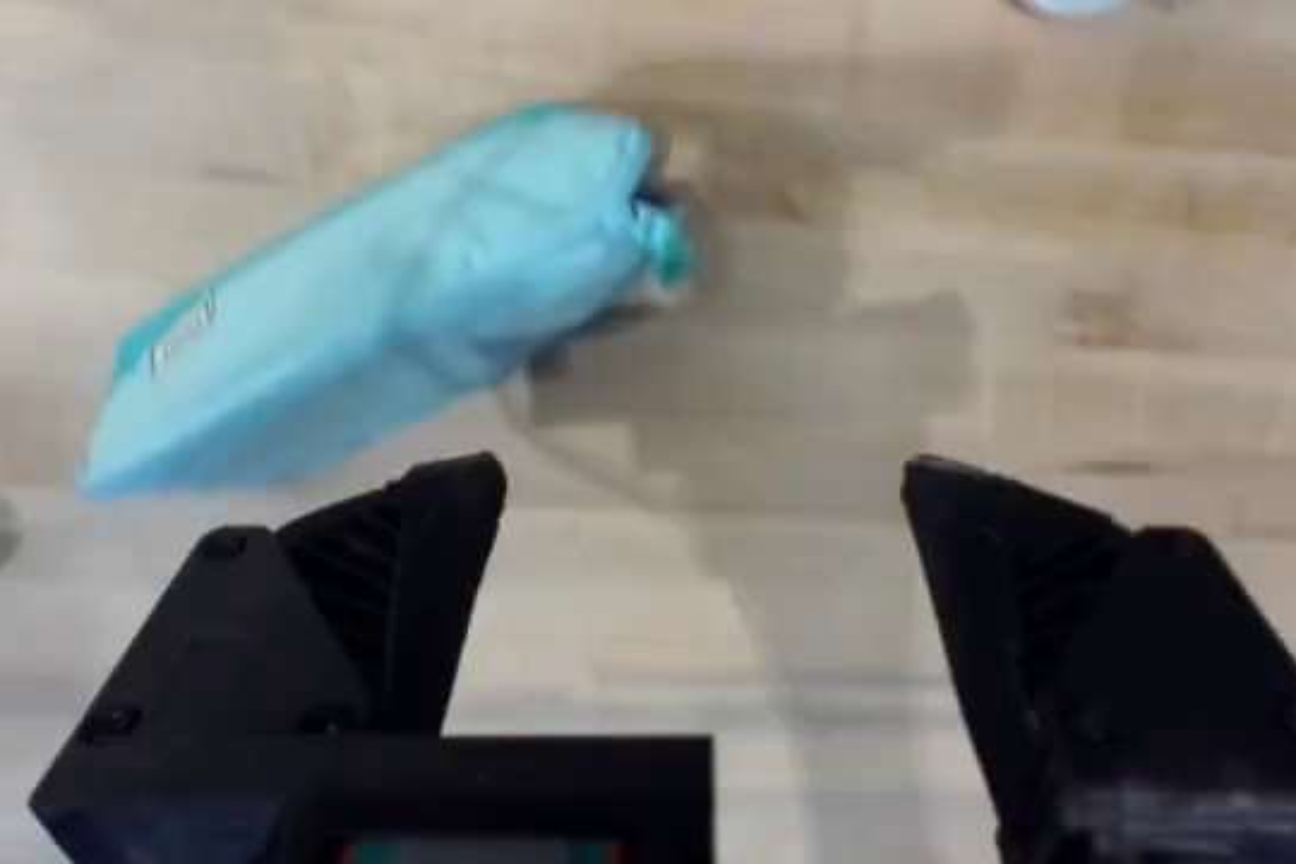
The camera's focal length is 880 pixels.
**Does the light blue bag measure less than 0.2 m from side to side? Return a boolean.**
True

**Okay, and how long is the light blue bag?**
0.211 m

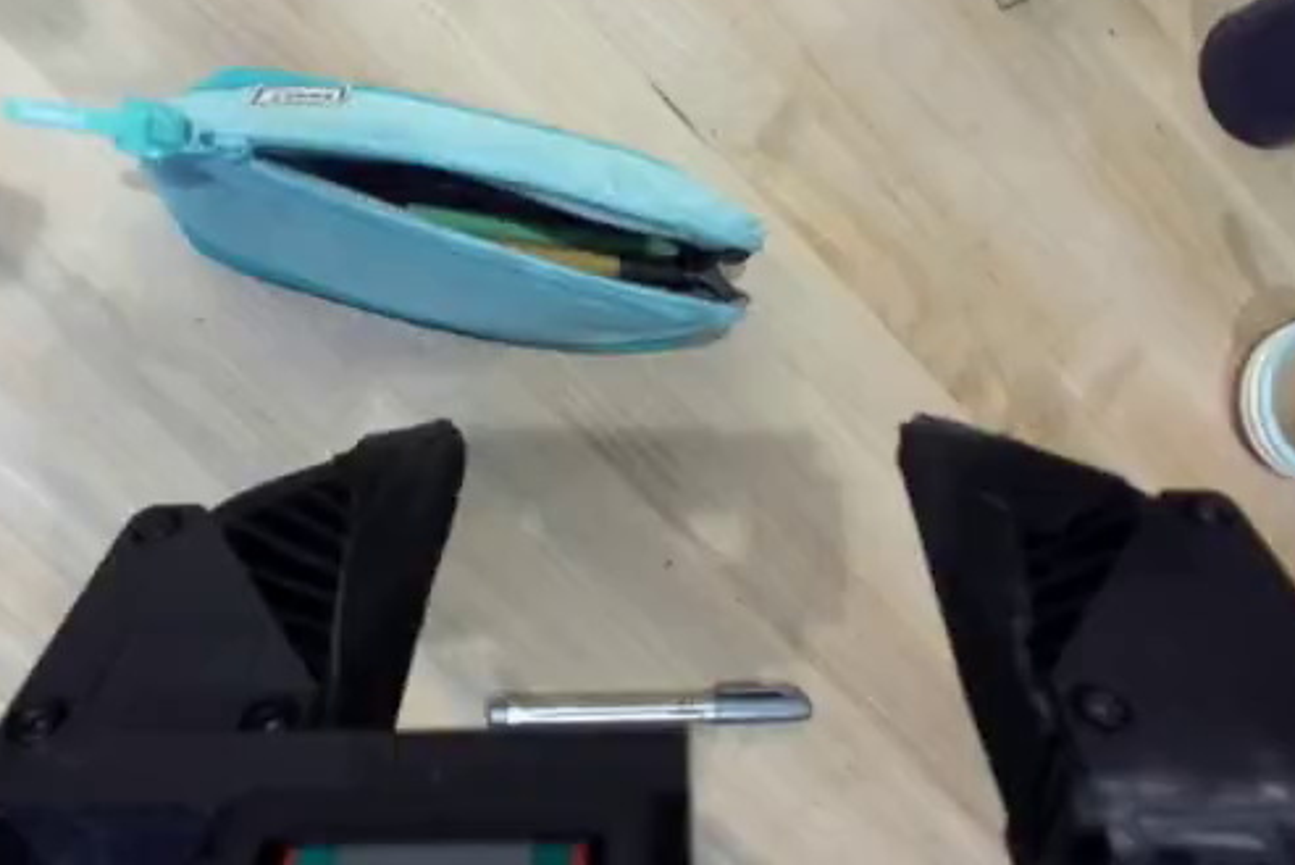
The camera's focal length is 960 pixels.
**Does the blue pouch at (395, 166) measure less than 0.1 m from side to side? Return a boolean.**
True

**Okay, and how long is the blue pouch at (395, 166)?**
0.256 m

